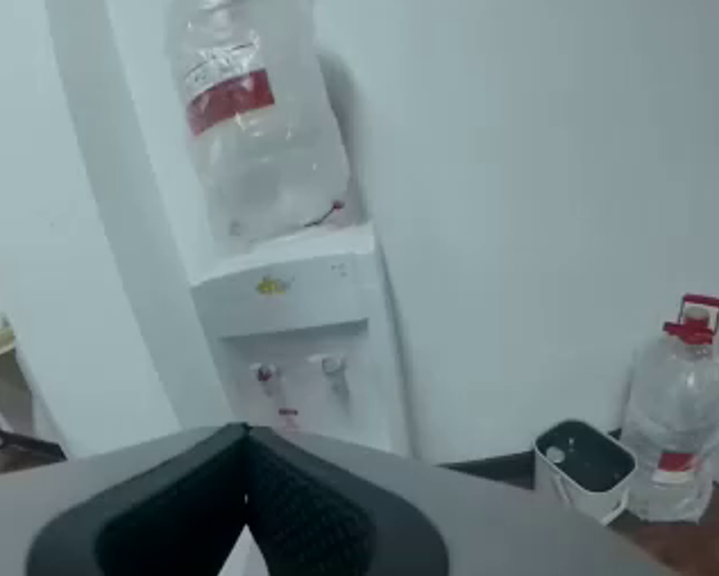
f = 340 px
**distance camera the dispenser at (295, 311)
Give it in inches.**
~19 inches

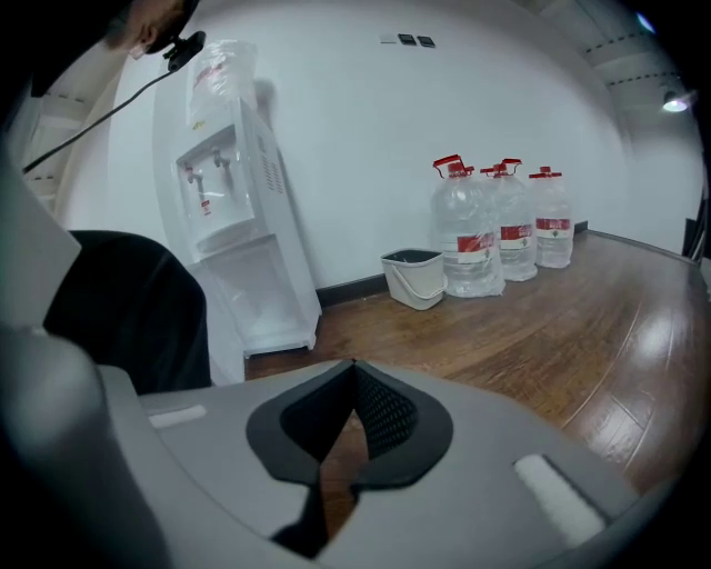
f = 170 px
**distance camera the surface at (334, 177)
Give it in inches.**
~26 inches

